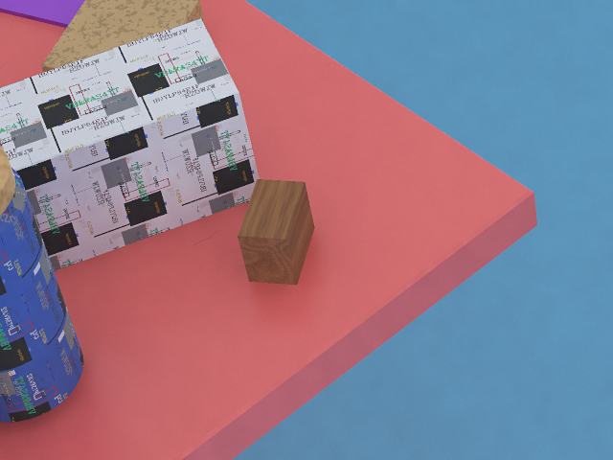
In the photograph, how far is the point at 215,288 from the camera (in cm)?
109.4

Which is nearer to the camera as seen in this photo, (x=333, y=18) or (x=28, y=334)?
(x=28, y=334)

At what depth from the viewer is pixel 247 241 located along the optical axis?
1.070 meters

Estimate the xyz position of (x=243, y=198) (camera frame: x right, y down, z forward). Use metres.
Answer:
(-0.035, -0.017, 1.133)

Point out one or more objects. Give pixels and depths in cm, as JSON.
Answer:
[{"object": "block", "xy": [276, 231], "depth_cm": 106.6}]

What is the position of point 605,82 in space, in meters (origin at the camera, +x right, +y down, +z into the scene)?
(0.304, -0.149, 2.067)

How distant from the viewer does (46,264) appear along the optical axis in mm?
1004

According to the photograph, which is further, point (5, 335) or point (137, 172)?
point (137, 172)

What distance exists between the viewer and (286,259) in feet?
3.521

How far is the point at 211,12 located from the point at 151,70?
162 mm

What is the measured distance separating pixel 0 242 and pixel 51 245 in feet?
0.482

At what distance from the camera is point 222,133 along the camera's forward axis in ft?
3.594

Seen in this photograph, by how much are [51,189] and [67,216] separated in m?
0.023

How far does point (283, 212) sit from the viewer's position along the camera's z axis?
3.528 ft

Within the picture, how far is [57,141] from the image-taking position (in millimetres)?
1074

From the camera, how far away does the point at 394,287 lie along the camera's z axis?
1076 mm

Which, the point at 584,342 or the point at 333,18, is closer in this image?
the point at 584,342

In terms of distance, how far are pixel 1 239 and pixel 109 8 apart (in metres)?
0.313
